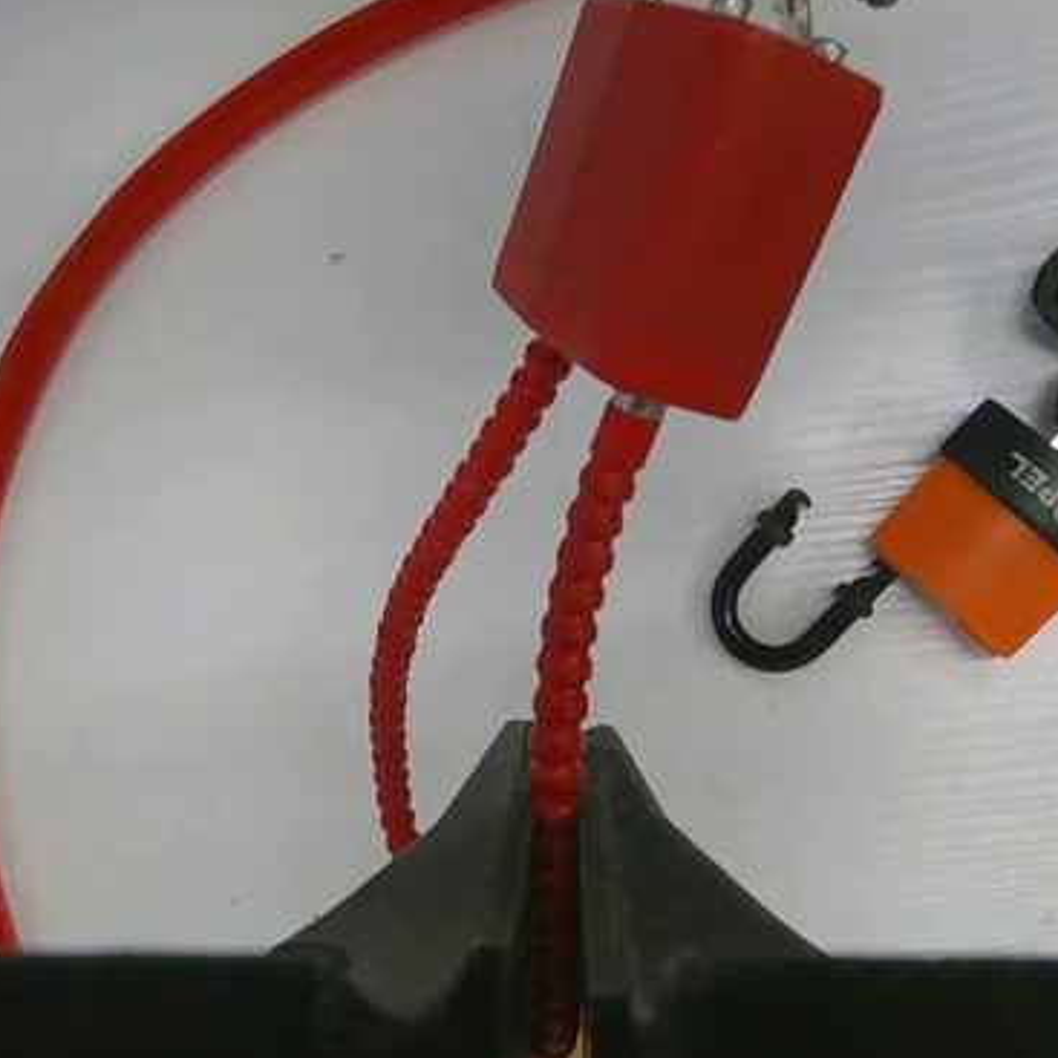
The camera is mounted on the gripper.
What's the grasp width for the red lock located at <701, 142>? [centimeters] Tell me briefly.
About 2.7 centimetres, judging by the image.
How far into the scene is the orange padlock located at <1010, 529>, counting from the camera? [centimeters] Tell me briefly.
Roughly 24.4 centimetres from the viewpoint.
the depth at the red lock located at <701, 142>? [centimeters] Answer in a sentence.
Its depth is about 8.9 centimetres.
